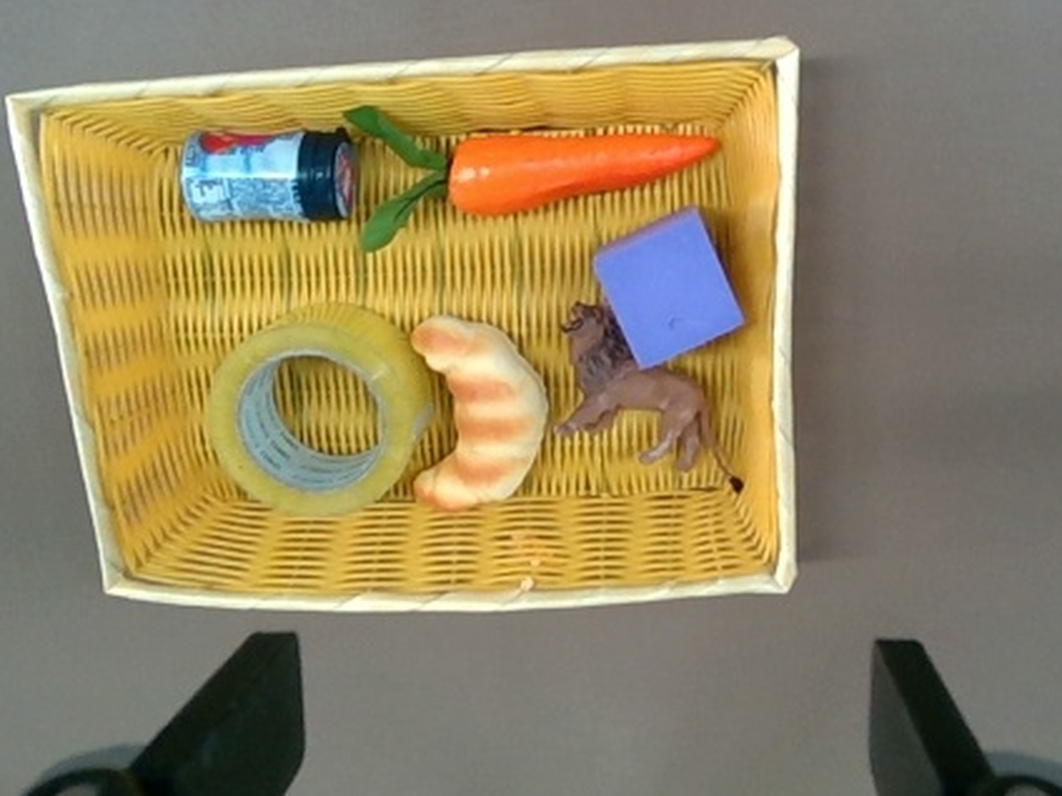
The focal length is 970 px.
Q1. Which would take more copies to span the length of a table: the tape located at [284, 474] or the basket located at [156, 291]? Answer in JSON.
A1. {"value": "the tape"}

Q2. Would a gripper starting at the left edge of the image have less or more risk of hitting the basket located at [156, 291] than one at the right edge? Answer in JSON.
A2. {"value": "more"}

